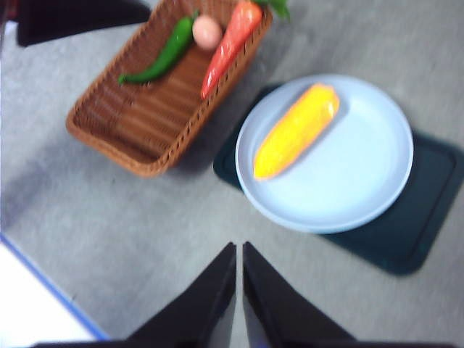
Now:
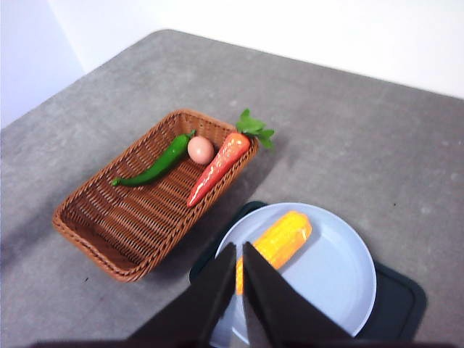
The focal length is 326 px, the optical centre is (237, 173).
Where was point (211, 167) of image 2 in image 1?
[221, 48]
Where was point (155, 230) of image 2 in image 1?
[171, 125]
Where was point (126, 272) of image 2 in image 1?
[148, 166]
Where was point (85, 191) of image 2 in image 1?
[93, 93]
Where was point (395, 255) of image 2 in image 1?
[434, 120]
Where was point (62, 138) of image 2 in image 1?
[60, 44]
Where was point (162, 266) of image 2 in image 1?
[184, 161]
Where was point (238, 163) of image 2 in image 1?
[250, 39]
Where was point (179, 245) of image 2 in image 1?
[197, 137]
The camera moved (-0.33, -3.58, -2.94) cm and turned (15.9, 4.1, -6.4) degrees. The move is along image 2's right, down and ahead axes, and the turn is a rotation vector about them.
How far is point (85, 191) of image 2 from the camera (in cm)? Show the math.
In image 1: (93, 93)
Lens distortion: small
With the camera's turn undone = (93, 93) rotated by (-15.9, -4.1, 6.4) degrees = (75, 167)
Disparity in y = 167 - 191 = -24 px
Pixels from centre = 167 - 173 = -6 px
Depth = (focal length × move down - pixels from centre × move ahead) / disparity = (326 × (-3.58) - (-6) × (-2.94)) / (-24) = (-1167.08 - 17.64) / (-24) = -1184.72 / (-24) = 49.4 cm
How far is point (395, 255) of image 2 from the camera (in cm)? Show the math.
In image 1: (434, 120)
Lens distortion: small
With the camera's turn undone = (434, 120) rotated by (-15.9, -4.1, 6.4) degrees = (403, 232)
Disparity in y = 232 - 255 = -23 px
Pixels from centre = 232 - 173 = 59 px
Depth = (focal length × move down - pixels from centre × move ahead) / disparity = (326 × (-3.58) - 59 × (-2.94)) / (-23) = (-1167.08 - (-173.46)) / (-23) = -993.62 / (-23) = 43.2 cm
